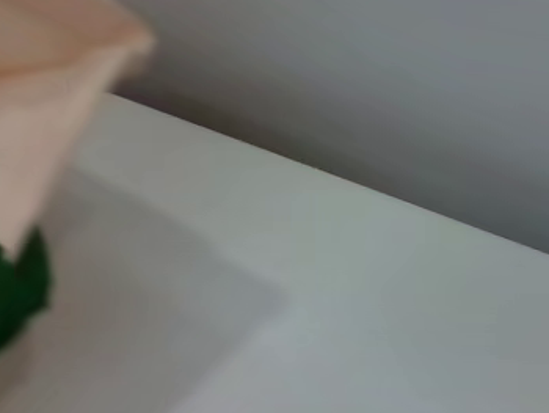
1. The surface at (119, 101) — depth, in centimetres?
43.6 centimetres
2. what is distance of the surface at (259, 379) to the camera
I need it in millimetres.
309 millimetres
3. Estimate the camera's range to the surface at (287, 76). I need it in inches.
15.9 inches
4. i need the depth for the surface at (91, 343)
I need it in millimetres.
329 millimetres
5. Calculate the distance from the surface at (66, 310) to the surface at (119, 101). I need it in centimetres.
12.8 centimetres
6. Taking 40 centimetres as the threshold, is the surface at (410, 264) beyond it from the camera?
No
